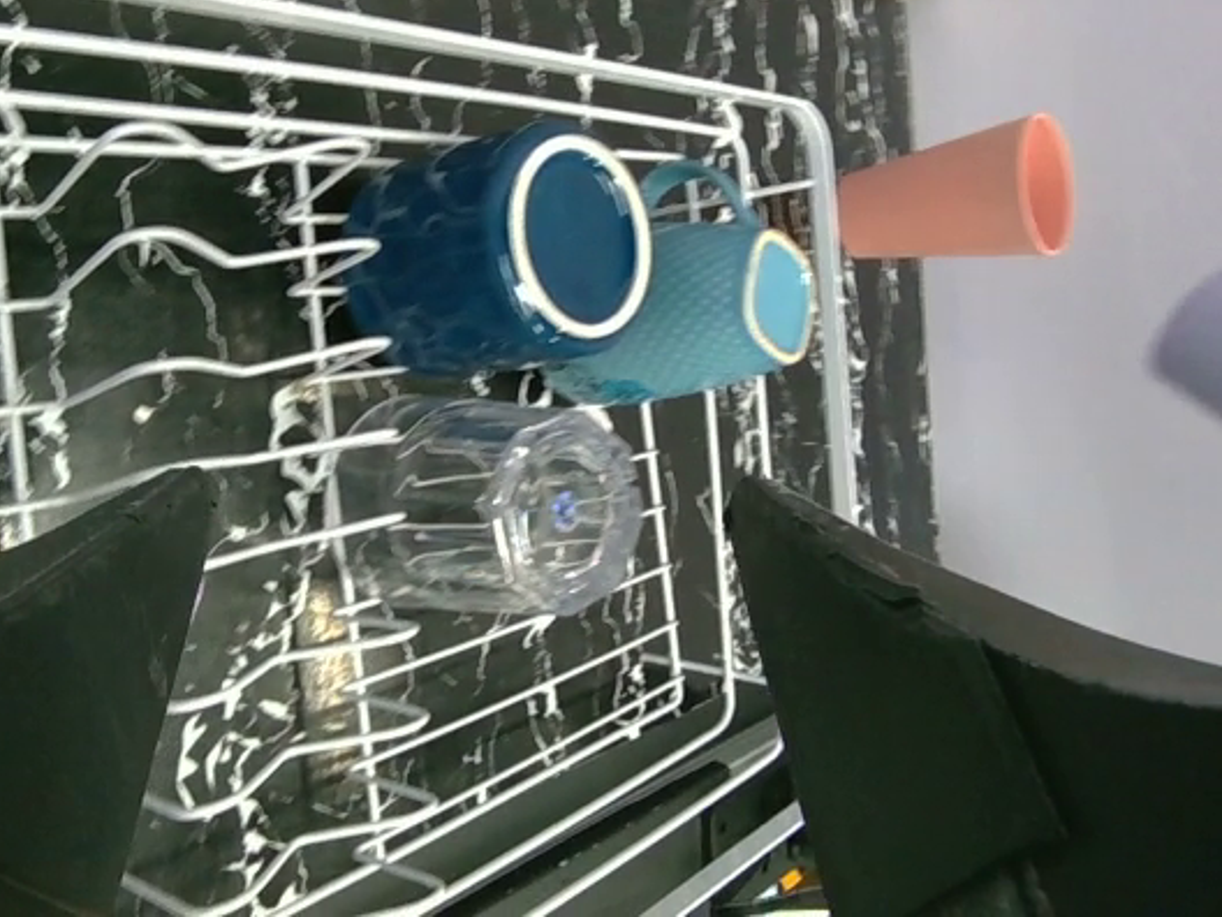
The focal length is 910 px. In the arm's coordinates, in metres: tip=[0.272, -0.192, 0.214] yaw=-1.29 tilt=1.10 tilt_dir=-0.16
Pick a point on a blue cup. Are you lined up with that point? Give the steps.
Blue cup: at (510, 262)
Going straight down, the gripper lands at: (83, 453)
Gap right in the picture: about 0.095 m
Gap up in the picture: about 0.063 m
Picture right, in the arm's axes = (cos(yaw), sin(yaw)) = (cos(-1.29), sin(-1.29)) = (0.277, -0.961)
Picture up, in the arm's axes = (-sin(yaw), cos(yaw)) = (0.961, 0.277)
Move = gap right * picture right + gap up * picture up = 0.095 * (0.277, -0.961) + 0.063 * (0.961, 0.277) = (0.087, -0.074) m
Target = tip + move = (0.272, -0.192) + (0.087, -0.074) = (0.359, -0.266) m
Distance to move = sqrt(0.087^2 + (-0.074)^2) = 0.114 m
Lined up (within 0.02 m)? 0.114 >= 0.02, so no
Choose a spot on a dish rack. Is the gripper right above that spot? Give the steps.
Dish rack: at (31, 147)
Going straight down, the gripper lands at: (83, 453)
Gap right in the picture: about -0.022 m
Gap up in the picture: about 0.099 m
Picture right, in the arm's axes = (cos(yaw), sin(yaw)) = (cos(-1.29), sin(-1.29)) = (0.277, -0.961)
Picture up, in the arm's axes = (-sin(yaw), cos(yaw)) = (0.961, 0.277)
Move = gap right * picture right + gap up * picture up = -0.022 * (0.277, -0.961) + 0.099 * (0.961, 0.277) = (0.089, 0.049) m
Target = tip + move = (0.272, -0.192) + (0.089, 0.049) = (0.361, -0.143) m
Distance to move = sqrt(0.089^2 + 0.049^2) = 0.102 m
Lined up (within 0.02 m)? 0.102 >= 0.02, so no
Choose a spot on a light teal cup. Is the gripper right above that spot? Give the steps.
Light teal cup: at (725, 316)
Going straight down, the gripper lands at: (83, 453)
Gap right in the picture: about 0.199 m
Gap up in the picture: about 0.055 m
Picture right, in the arm's axes = (cos(yaw), sin(yaw)) = (cos(-1.29), sin(-1.29)) = (0.277, -0.961)
Picture up, in the arm's axes = (-sin(yaw), cos(yaw)) = (0.961, 0.277)
Move = gap right * picture right + gap up * picture up = 0.199 * (0.277, -0.961) + 0.055 * (0.961, 0.277) = (0.108, -0.176) m
Target = tip + move = (0.272, -0.192) + (0.108, -0.176) = (0.380, -0.368) m
Distance to move = sqrt(0.108^2 + (-0.176)^2) = 0.206 m
Lined up (within 0.02 m)? 0.206 >= 0.02, so no
